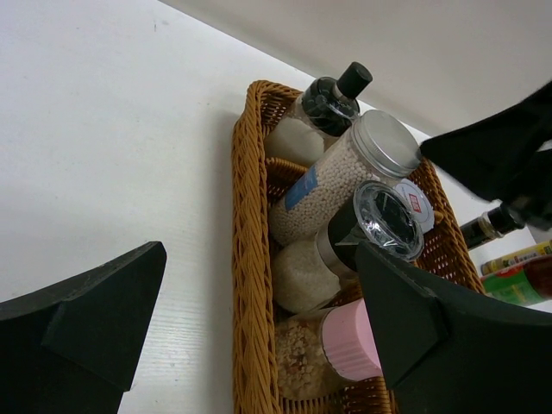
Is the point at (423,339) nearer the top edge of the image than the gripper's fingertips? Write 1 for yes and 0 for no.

0

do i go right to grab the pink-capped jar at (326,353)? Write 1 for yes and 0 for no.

1

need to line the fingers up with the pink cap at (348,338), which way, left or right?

Right

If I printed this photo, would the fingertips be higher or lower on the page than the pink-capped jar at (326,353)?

Higher

